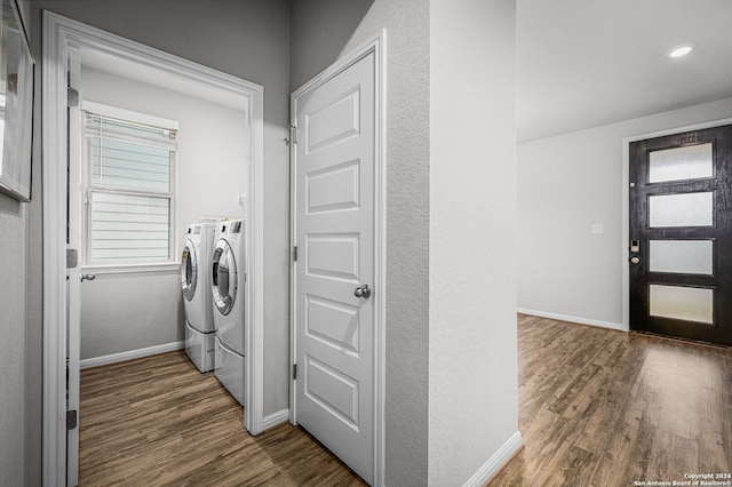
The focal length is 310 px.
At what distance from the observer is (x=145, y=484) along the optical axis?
1.51 m

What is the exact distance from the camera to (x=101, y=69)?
9.59ft

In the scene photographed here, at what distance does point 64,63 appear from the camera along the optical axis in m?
1.34

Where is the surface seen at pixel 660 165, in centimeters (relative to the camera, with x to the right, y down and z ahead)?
(348, -93, 372)

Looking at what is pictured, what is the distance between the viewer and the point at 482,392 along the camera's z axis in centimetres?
149

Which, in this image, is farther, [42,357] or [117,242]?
[117,242]

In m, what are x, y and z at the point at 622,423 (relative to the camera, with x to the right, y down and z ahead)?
(1.62, 1.13, 1.98)

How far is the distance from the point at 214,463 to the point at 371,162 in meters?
1.73

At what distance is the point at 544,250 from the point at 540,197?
80cm

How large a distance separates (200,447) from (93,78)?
3.32m

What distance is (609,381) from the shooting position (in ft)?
8.47

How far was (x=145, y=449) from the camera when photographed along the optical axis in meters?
1.75

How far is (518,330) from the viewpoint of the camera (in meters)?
3.99

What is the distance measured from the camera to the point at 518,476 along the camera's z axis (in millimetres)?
1557

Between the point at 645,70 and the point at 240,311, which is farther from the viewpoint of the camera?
the point at 645,70

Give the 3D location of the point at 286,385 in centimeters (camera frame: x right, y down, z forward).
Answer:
(-51, 91, 201)

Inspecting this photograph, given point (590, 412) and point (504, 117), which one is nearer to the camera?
point (504, 117)

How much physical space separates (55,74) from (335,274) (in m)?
1.47

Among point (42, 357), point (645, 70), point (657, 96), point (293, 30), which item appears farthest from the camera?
point (657, 96)

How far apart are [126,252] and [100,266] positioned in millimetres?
304

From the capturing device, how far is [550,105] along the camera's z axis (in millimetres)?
3533

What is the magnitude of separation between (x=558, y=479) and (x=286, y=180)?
215 cm

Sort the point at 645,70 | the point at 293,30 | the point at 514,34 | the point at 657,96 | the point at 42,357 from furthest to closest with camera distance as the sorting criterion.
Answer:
the point at 657,96
the point at 645,70
the point at 293,30
the point at 514,34
the point at 42,357
